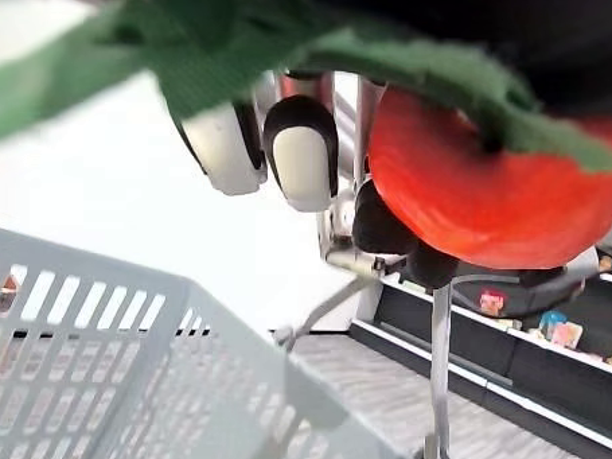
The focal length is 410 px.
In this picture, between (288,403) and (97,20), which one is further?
(288,403)

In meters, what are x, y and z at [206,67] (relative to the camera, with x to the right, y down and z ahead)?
(-0.017, -0.028, 0.078)

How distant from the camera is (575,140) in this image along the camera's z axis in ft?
0.22

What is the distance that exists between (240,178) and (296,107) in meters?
0.02

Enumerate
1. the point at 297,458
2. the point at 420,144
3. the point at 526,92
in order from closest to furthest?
1. the point at 526,92
2. the point at 420,144
3. the point at 297,458

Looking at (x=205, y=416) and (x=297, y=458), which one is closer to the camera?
(x=297, y=458)

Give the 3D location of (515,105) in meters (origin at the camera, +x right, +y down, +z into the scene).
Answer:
(0.034, -0.020, 0.064)

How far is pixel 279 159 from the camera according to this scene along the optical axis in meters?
0.11

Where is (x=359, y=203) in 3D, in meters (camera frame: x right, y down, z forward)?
(0.014, -0.007, 0.106)

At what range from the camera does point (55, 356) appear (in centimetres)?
29.2

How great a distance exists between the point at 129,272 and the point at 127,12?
245 millimetres

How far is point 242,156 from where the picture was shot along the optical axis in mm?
104

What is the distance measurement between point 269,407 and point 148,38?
201 millimetres

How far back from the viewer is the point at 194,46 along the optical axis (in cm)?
7.7

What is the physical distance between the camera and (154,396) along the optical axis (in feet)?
0.98

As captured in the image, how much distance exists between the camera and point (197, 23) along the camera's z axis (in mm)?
73

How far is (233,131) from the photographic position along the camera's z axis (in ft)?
0.32

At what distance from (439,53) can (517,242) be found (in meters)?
0.04

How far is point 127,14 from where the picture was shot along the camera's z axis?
0.08 m

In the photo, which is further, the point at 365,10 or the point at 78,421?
the point at 78,421

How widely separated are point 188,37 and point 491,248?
67 mm

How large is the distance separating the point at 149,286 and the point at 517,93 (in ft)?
0.95

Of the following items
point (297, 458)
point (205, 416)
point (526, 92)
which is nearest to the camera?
point (526, 92)
